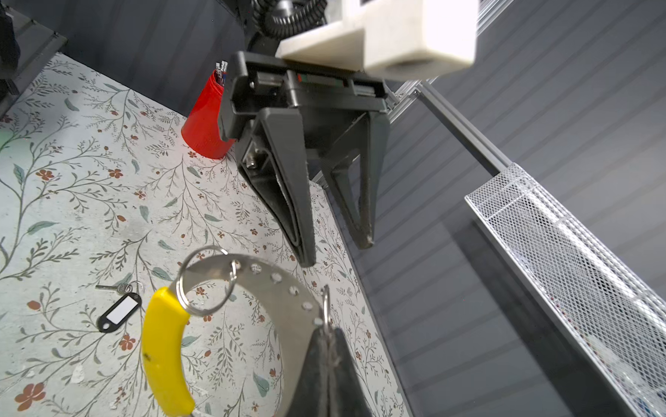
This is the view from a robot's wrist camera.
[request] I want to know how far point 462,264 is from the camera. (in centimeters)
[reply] 60.1
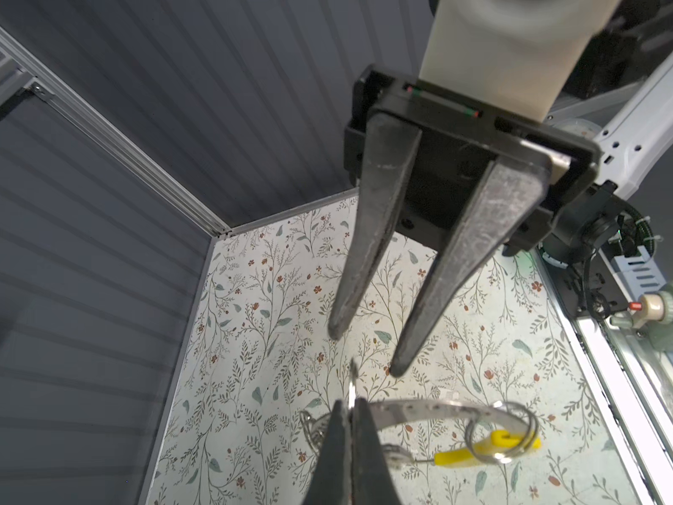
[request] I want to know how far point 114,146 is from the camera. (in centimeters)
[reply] 62.7
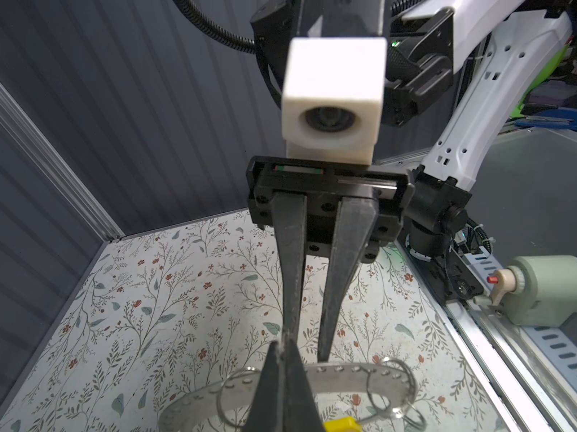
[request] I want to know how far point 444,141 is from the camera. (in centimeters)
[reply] 34.6
